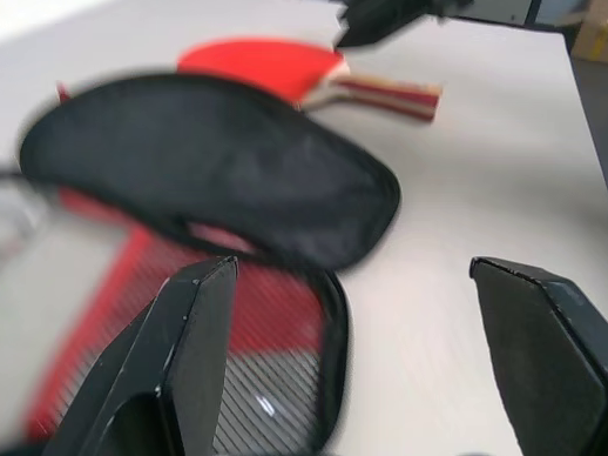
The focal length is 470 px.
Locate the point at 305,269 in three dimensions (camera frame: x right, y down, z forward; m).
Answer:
(0.001, 0.022, 0.243)

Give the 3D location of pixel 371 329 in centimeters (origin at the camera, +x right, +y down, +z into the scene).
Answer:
(3.3, 5.0, 22.6)

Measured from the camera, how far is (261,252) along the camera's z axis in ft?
0.812

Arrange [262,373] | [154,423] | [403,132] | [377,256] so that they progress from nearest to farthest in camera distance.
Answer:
[154,423] < [262,373] < [377,256] < [403,132]

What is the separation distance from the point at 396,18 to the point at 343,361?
0.790 ft

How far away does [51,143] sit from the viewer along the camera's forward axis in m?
0.323

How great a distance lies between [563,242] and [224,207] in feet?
0.693

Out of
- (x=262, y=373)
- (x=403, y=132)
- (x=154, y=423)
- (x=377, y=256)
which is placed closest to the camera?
(x=154, y=423)

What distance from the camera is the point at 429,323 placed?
230 mm

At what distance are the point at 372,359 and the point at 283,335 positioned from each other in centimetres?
4.3

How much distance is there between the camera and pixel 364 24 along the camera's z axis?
1.075 ft

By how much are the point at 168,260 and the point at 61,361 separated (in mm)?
68

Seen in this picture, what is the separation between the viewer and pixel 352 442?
0.184 m

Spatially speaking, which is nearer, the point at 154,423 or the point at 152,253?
the point at 154,423

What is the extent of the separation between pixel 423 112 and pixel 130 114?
23.9 centimetres

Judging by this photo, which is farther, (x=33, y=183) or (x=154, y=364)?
(x=33, y=183)

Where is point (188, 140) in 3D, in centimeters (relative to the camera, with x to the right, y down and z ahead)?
(-8.4, -6.4, 34.0)

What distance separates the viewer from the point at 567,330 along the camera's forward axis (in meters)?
0.067

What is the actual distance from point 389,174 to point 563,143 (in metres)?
0.167

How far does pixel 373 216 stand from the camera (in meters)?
0.288

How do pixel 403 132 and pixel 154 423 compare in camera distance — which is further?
pixel 403 132

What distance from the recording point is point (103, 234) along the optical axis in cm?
26.8

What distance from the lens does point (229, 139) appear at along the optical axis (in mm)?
343
